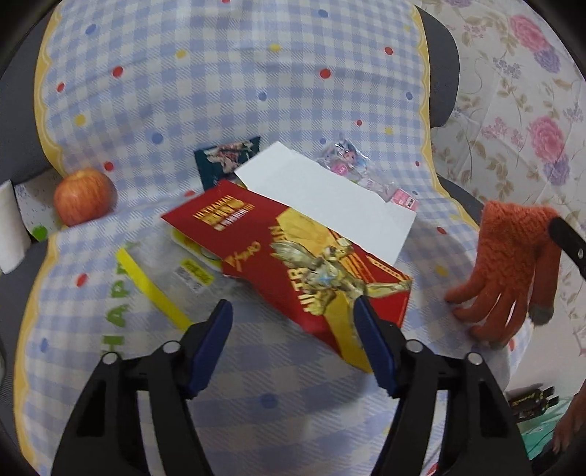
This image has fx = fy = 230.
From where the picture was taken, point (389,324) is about nine centimetres away.
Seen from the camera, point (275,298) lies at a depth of thirteen centimetres.
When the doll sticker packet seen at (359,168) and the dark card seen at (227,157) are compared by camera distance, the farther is the doll sticker packet.
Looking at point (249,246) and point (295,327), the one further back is point (249,246).
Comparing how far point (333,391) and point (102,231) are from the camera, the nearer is point (333,391).
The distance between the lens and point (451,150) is forty-two centimetres.
